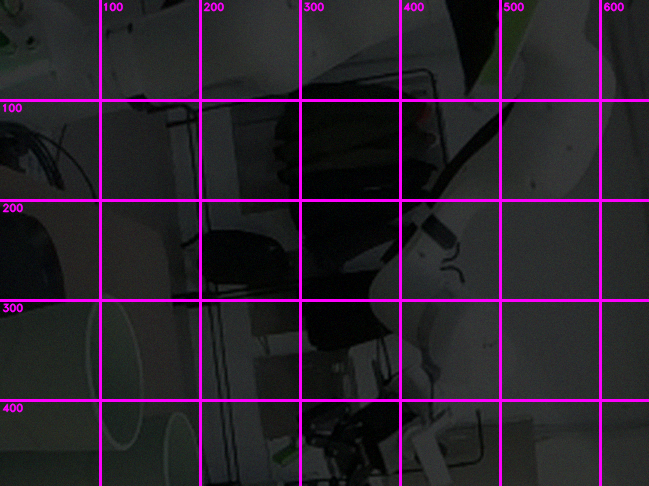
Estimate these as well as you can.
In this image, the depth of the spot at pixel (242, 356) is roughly 4.31 meters.
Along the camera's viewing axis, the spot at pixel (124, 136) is 3.77 meters out.
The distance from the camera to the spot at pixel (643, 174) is 4.09 meters.
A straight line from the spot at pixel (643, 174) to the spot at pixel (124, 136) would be 2.49 meters long.
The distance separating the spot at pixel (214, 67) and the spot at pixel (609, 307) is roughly 3.57 meters.
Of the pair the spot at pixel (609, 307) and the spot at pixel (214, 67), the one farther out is the spot at pixel (609, 307).
